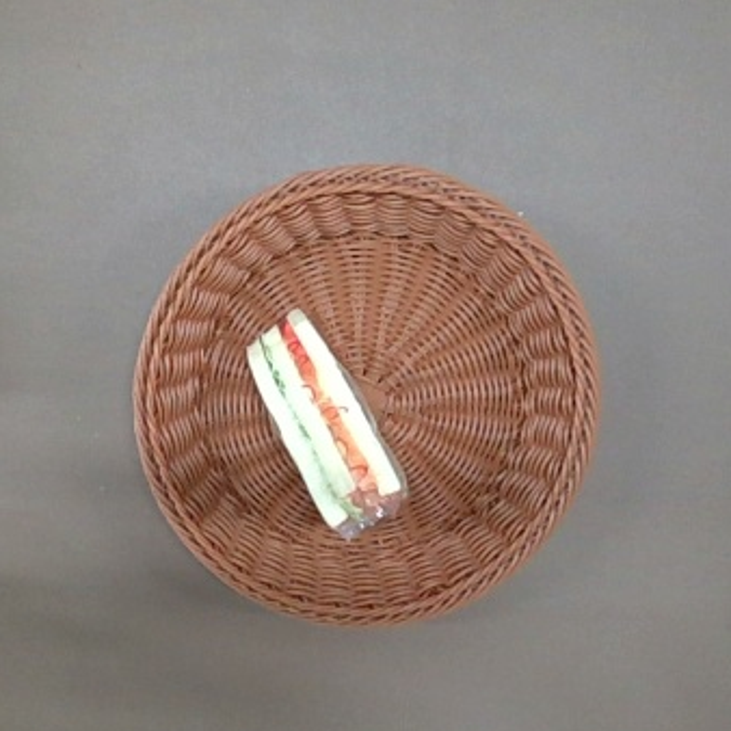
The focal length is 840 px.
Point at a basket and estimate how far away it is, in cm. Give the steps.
Location: (489, 355)
Edges: (133, 395), (597, 395)
Size in pixels = 597 - 133 = 464 px
Physical size ≈ 29.2 cm
Distance from the camera = focal length · physical size / size in pixels = 840 · 29.2 / 464 = 52.9 cm
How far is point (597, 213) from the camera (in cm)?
55.0
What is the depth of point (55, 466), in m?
0.604
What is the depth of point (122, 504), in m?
0.610
